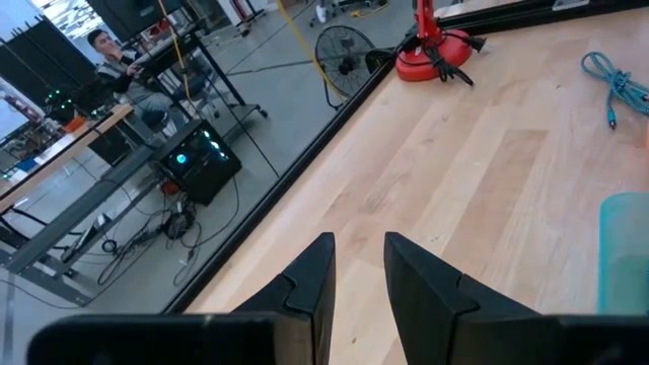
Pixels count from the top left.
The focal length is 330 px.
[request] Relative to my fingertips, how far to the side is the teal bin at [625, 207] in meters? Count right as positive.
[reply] +0.257
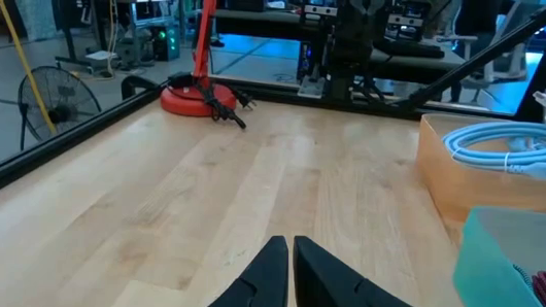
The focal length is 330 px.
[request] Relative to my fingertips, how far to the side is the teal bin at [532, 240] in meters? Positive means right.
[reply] +0.226
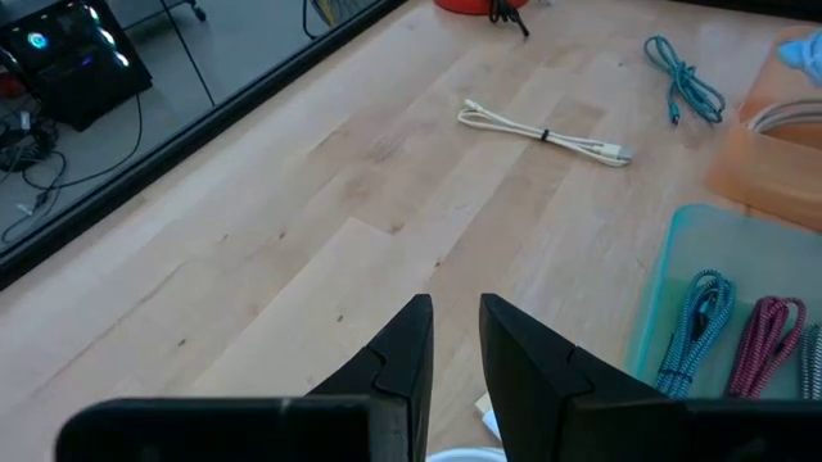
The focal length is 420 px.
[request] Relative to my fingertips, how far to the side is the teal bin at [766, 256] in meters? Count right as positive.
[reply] +0.257
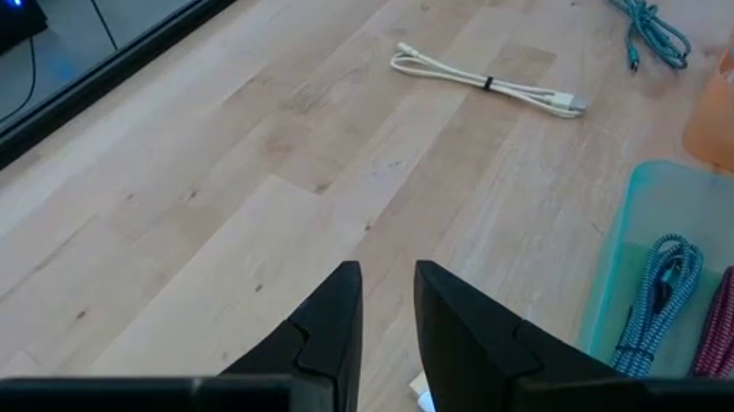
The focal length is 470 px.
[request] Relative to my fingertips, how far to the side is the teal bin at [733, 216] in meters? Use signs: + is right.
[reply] +0.255
